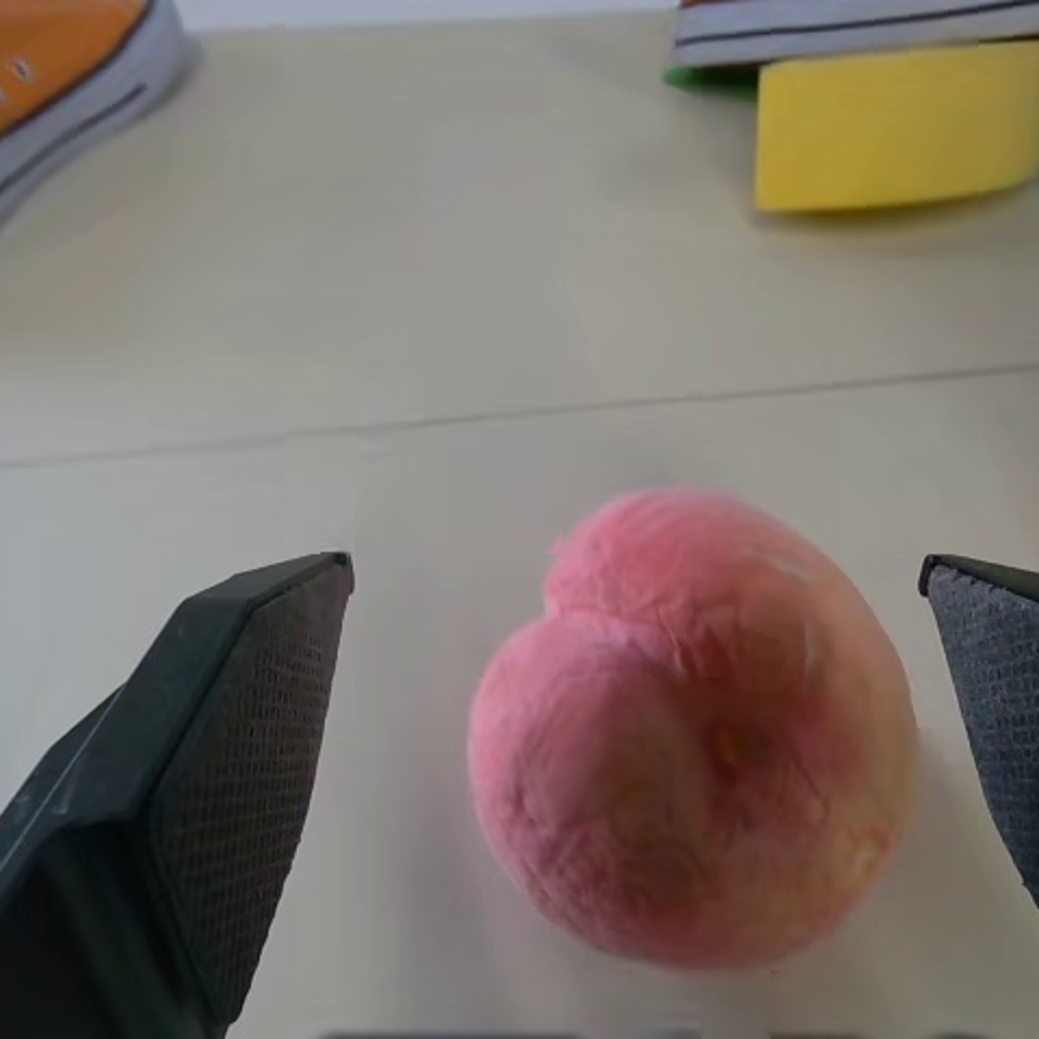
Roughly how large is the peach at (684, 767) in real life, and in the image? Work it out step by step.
Physical span ≈ 6.5 cm
Edges: (584, 940), (813, 547)
Apparent span = √((813 − 584)² + (940 − 547)²) = 455 px
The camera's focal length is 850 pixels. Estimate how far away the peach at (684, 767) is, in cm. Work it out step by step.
Depth = focal length × physical span ÷ apparent span = 850 × 6.5 ÷ 455 = 12.1 cm
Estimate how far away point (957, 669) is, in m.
0.097
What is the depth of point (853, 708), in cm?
11.3
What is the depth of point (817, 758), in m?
0.110
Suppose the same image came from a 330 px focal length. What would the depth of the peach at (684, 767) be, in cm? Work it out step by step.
Depth = focal length × physical span ÷ apparent span = 330 × 6.5 ÷ 455 = 4.7 cm
